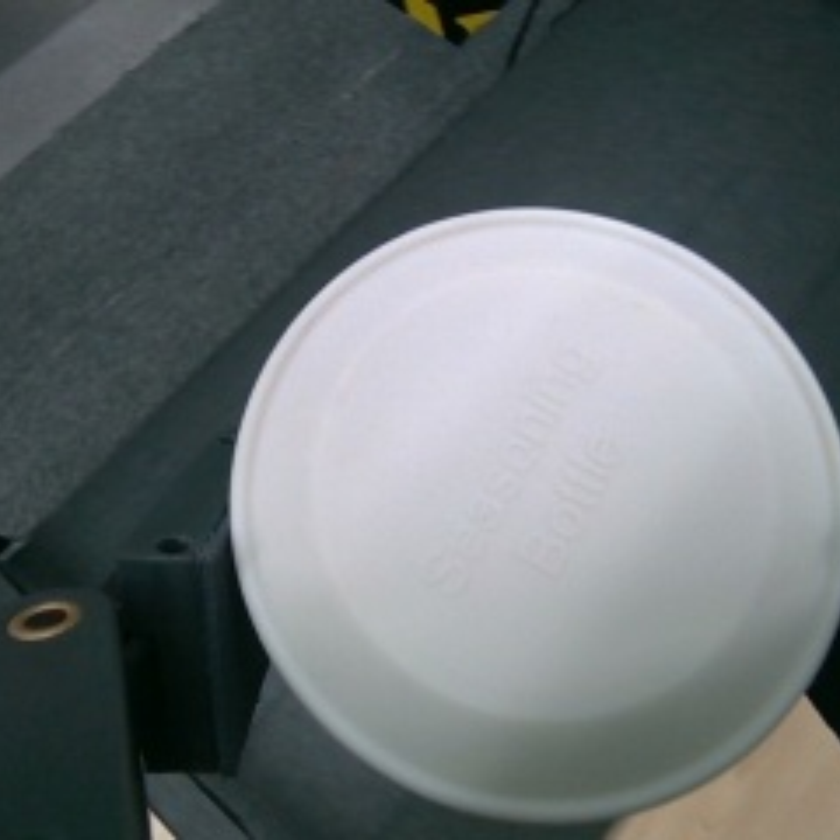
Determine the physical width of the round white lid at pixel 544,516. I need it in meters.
Around 0.067 m, I'd say.
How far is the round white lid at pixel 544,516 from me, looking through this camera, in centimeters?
8.3 cm from the camera.
